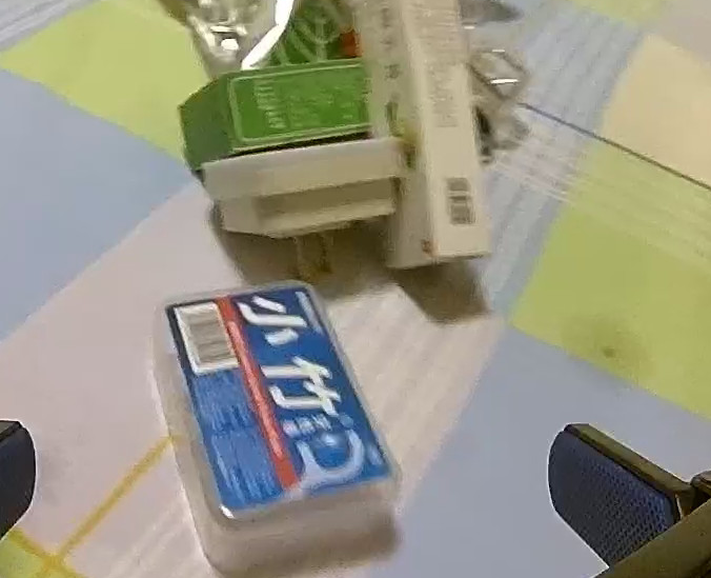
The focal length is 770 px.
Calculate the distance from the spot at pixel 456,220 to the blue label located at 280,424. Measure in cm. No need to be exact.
11cm
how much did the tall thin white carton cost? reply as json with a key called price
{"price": "can't tell from the photo"}
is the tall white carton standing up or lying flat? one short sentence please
it's standing upright.
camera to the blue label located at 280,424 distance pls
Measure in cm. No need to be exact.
21cm
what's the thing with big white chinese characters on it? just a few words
a small plastic box
